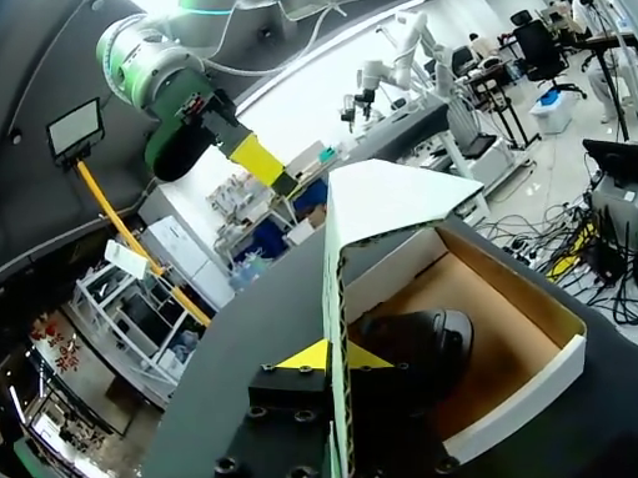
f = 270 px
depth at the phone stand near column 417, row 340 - 0.2m
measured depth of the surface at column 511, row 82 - 3.5m
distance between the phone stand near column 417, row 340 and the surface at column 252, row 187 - 5.0m
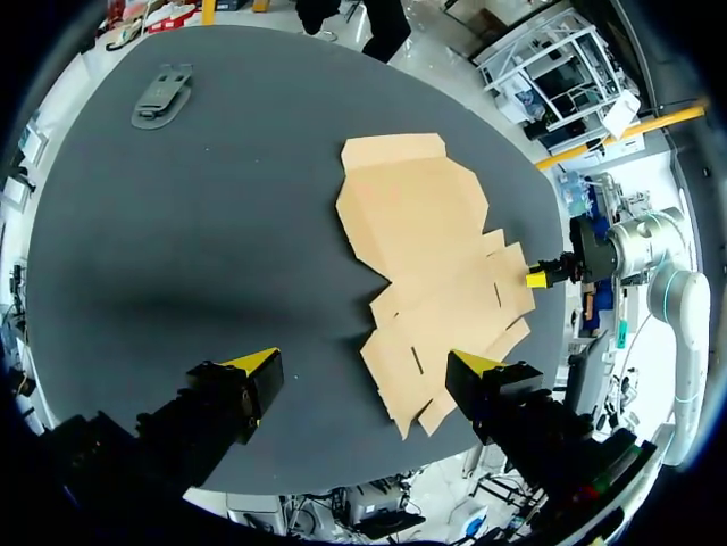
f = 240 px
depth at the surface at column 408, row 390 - 0.3m
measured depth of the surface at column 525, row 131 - 2.3m
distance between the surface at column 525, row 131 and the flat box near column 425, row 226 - 3.4m
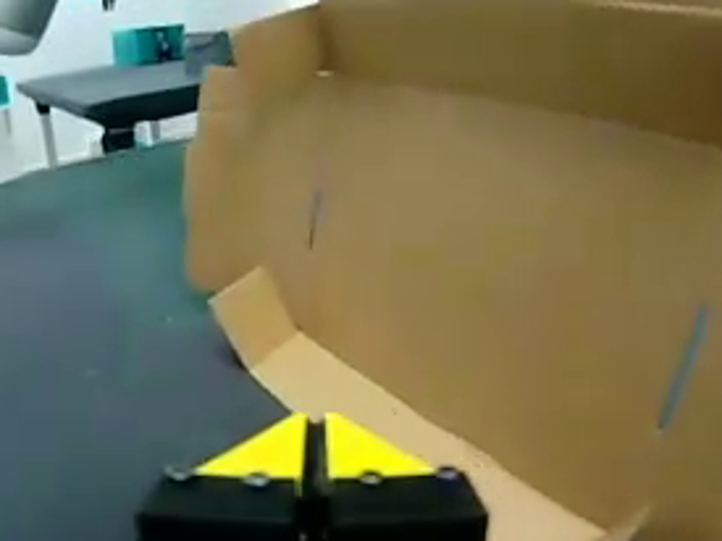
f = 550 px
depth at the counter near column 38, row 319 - 0.3m
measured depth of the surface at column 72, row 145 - 2.8m
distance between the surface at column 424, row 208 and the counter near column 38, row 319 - 0.3m
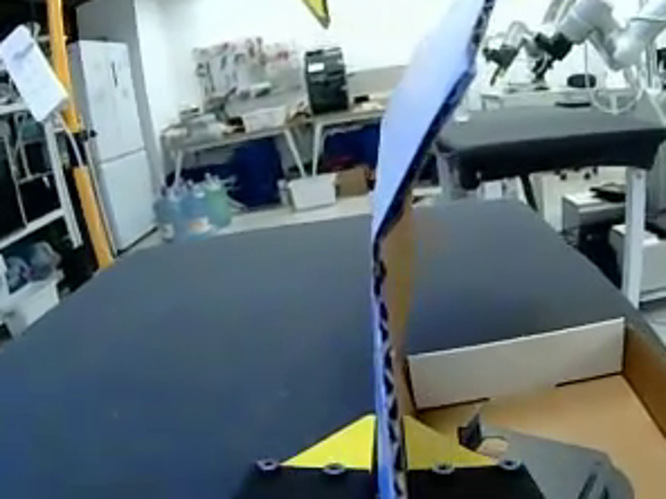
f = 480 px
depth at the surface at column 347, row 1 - 4.4m
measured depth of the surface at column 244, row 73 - 4.8m
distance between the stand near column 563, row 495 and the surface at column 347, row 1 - 5.0m
